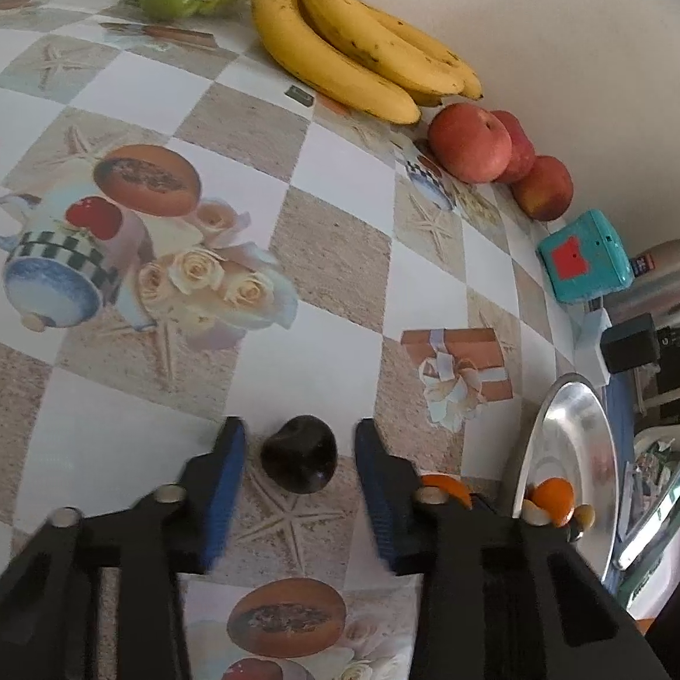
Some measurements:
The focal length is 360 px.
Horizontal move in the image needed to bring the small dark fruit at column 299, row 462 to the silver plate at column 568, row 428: right.
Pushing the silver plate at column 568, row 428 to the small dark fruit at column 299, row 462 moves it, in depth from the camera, closer
